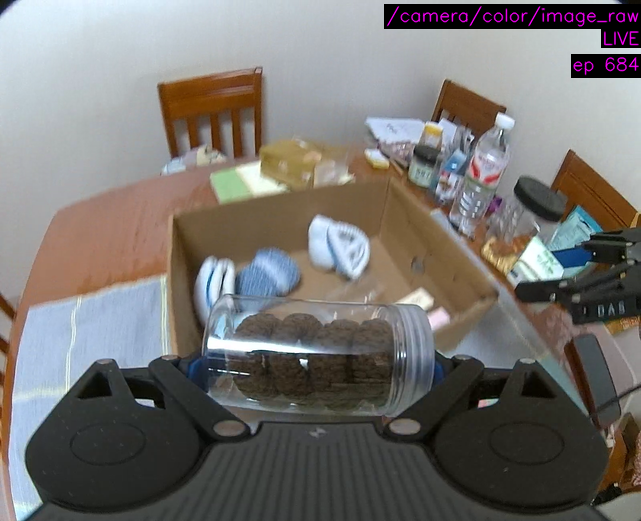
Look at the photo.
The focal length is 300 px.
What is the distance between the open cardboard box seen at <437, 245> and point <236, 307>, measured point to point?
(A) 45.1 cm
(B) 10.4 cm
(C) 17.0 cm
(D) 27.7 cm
D

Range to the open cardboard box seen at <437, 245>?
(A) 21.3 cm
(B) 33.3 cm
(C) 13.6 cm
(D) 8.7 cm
B

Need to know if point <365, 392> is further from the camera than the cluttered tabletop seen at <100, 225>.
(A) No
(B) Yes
A

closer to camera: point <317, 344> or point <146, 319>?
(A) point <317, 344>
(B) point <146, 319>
A

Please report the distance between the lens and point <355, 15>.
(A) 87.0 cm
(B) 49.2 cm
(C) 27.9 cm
A

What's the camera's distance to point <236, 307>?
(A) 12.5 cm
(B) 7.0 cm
A

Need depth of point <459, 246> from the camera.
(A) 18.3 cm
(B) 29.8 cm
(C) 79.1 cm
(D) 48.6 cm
B

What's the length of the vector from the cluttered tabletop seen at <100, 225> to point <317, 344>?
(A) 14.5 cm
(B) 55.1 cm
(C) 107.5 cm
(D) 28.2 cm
B

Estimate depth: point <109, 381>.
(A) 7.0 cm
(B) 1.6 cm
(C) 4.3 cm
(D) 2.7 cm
A

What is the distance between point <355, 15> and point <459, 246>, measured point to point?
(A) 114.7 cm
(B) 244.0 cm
A

